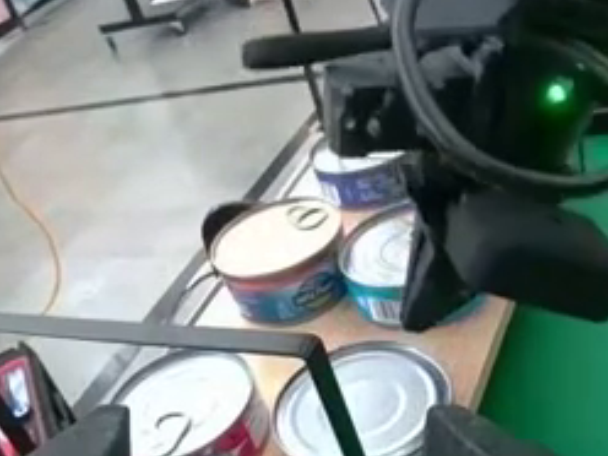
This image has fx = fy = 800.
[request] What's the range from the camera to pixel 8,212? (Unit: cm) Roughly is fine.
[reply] 316cm
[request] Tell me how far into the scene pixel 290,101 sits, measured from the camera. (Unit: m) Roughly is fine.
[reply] 3.18m
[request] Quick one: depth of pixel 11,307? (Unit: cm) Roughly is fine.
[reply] 250cm
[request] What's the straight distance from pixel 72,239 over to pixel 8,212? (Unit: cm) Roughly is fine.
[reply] 55cm
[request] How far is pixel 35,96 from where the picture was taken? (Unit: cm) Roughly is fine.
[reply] 439cm
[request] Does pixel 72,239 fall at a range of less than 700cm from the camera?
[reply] Yes
